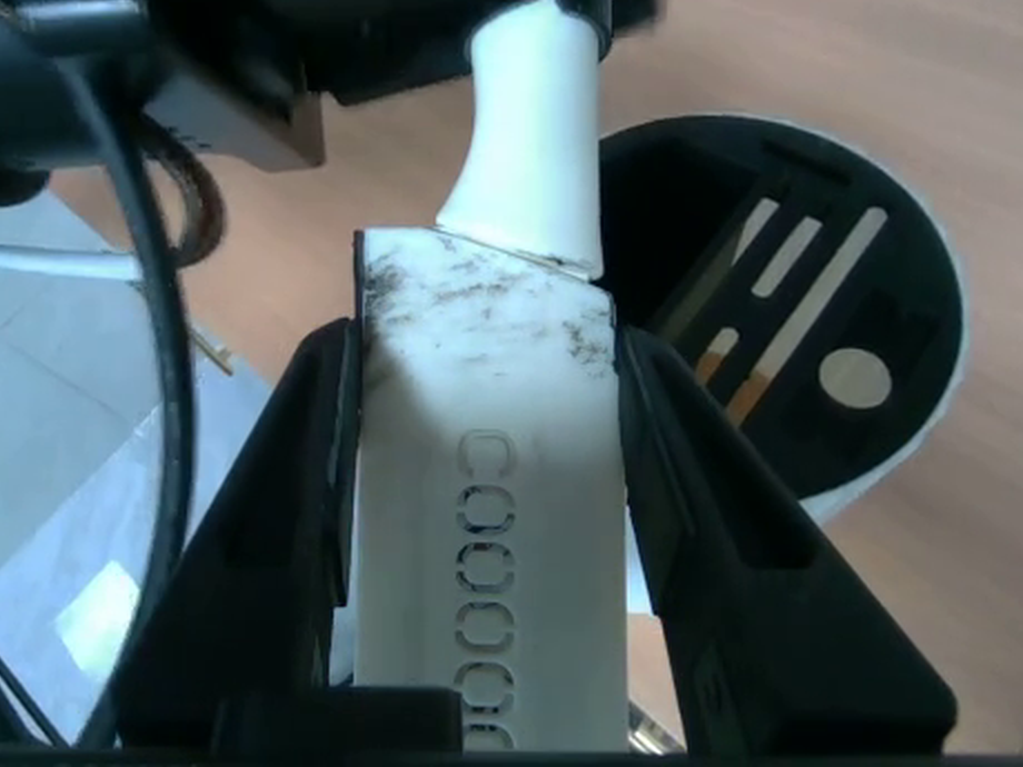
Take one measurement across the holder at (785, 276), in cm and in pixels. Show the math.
Actual span ≈ 13.4 cm
Edge pixels: (636, 127), (933, 424)
Span in pixels = √((933 − 636)² + (424 − 127)²) = 420 px
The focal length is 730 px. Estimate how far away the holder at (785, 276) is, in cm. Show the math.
Depth = focal length × actual span ÷ span in pixels = 730 × 13.4 ÷ 420 = 23.3 cm
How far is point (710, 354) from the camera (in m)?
0.23
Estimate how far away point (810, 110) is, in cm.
50.2
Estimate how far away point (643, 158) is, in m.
0.26
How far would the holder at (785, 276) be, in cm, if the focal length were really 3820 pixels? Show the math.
Depth = focal length × actual span ÷ span in pixels = 3820 × 13.4 ÷ 420 = 121.9 cm
